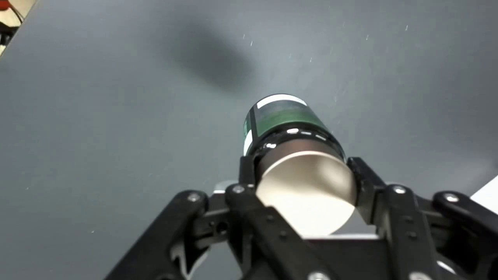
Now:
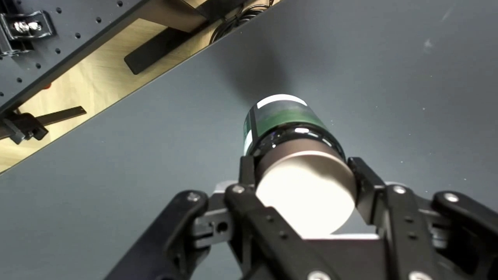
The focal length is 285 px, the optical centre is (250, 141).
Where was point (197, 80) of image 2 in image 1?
out of view
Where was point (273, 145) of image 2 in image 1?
moved
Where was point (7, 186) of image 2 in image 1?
[3, 82]
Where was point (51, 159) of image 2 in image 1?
[36, 34]
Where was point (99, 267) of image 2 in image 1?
[129, 148]
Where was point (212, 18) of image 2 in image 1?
out of view
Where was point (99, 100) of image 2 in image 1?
hidden
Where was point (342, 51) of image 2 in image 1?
out of view
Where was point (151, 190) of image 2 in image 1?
[151, 40]
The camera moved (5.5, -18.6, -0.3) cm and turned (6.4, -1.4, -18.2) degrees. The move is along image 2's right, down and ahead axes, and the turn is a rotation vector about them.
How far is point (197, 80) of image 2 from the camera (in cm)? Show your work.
Match in image 1: out of view, so can't triangulate
Estimated depth ≈ 33.4 cm
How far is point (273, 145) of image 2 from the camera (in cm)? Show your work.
Match in image 1: it moved, so can't triangulate
Estimated depth ≈ 15.6 cm
